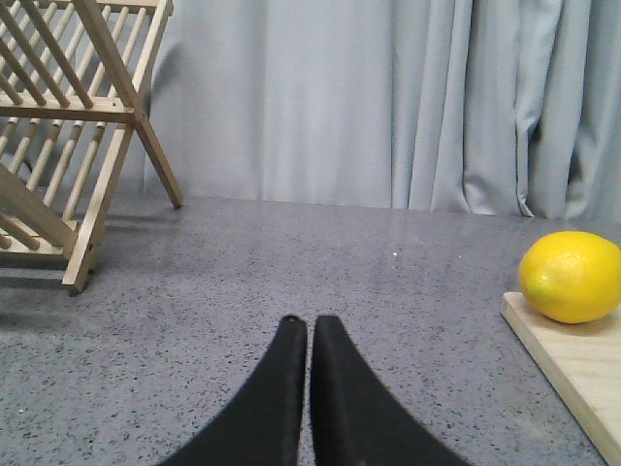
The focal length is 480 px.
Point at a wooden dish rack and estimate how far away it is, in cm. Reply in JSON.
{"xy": [79, 57], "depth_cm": 57.3}
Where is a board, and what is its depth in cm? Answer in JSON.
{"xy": [578, 356], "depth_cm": 30.8}
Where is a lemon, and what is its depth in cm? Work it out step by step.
Position in the image: (570, 271)
Endpoints: (570, 231), (570, 322)
Apparent size = 322 - 231 = 91 px
Physical size ~ 6.6 cm
Depth = focal length * physical size / apparent size = 480 * 6.6 / 91 = 34.8 cm
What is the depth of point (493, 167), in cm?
69.2
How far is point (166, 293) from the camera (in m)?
0.41
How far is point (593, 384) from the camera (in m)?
0.28
